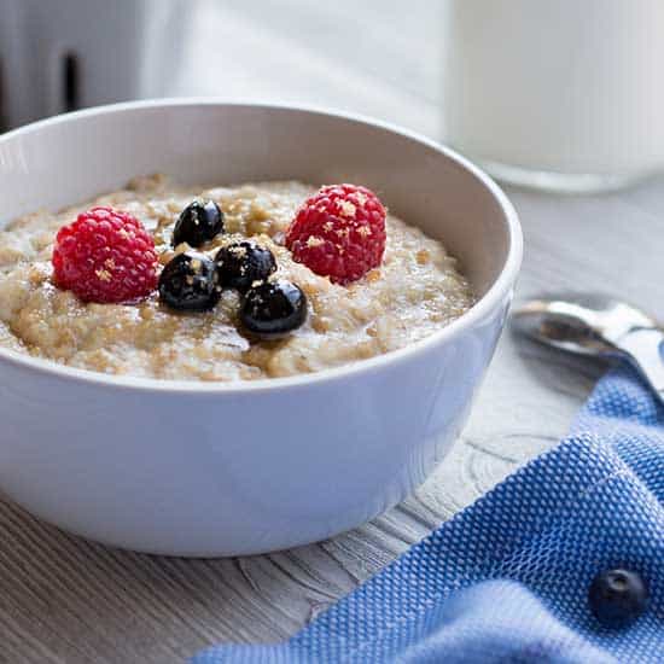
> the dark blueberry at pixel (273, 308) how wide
0.5 inches
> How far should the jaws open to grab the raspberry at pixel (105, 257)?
0.8 inches
